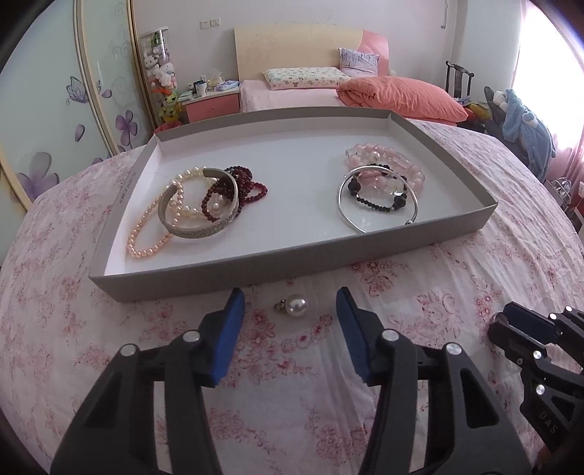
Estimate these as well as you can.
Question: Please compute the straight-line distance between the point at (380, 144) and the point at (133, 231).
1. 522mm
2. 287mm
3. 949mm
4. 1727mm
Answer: 2.

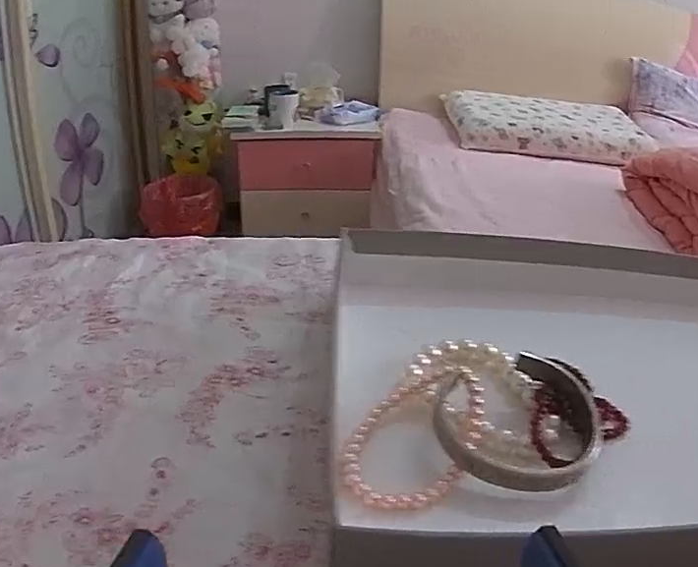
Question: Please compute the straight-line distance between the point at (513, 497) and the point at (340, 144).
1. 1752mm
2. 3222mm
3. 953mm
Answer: 1.

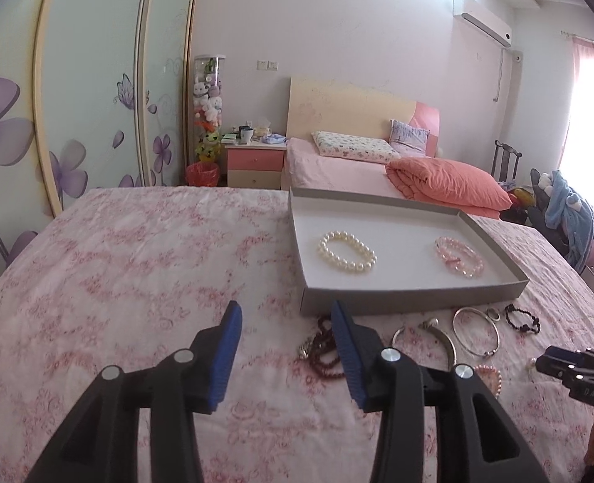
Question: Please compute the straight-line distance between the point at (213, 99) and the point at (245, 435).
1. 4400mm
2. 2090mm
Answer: 2.

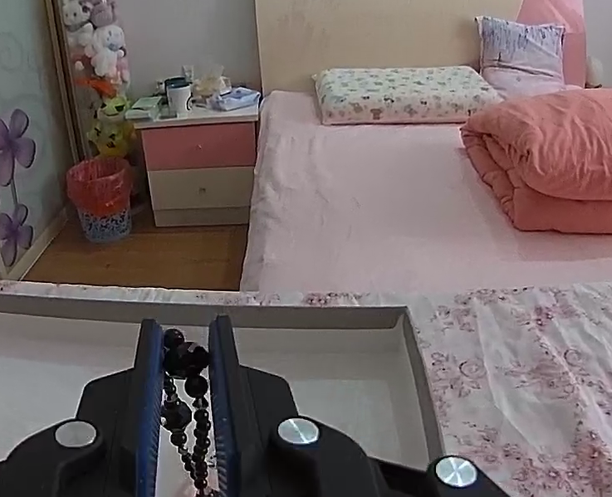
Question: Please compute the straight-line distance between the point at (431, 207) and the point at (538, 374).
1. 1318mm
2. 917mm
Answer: 2.

